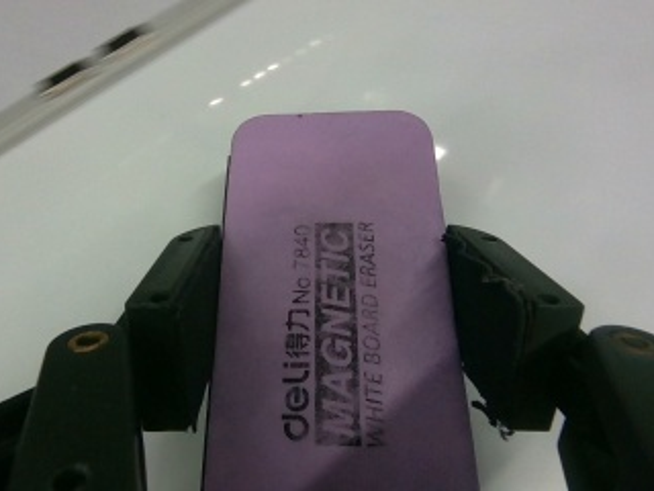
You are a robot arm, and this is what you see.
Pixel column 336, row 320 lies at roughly 8 cm from the camera.
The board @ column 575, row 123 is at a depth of 15 cm.
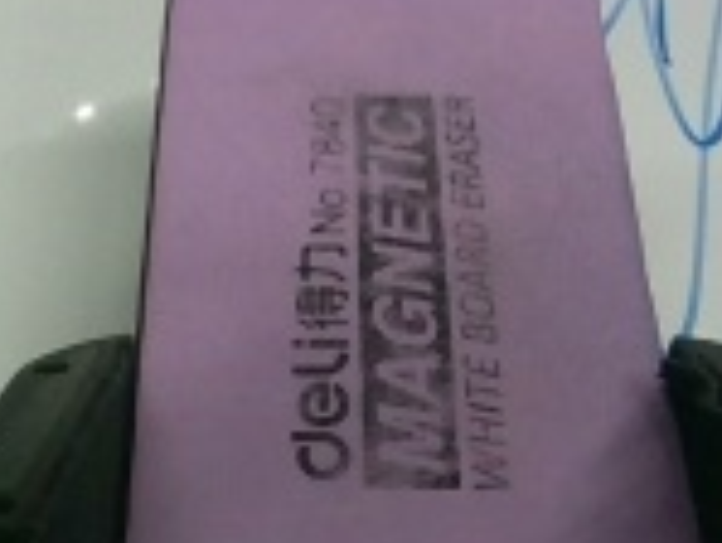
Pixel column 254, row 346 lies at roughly 10 cm from the camera.
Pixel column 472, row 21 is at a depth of 13 cm.
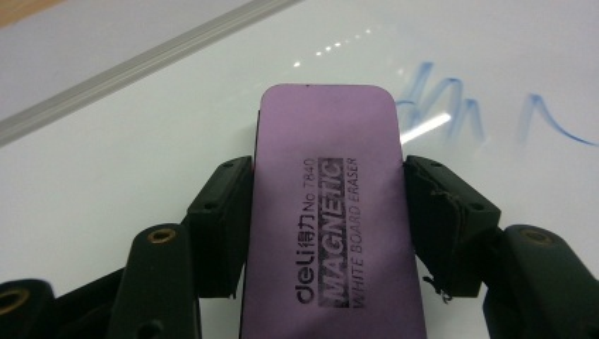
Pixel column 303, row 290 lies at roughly 8 cm from the camera.
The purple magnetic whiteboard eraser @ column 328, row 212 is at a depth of 9 cm.
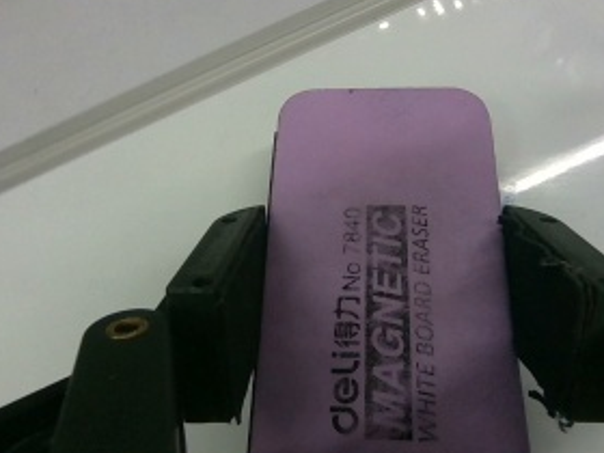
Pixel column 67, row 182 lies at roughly 17 cm from the camera.
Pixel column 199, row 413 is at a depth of 8 cm.
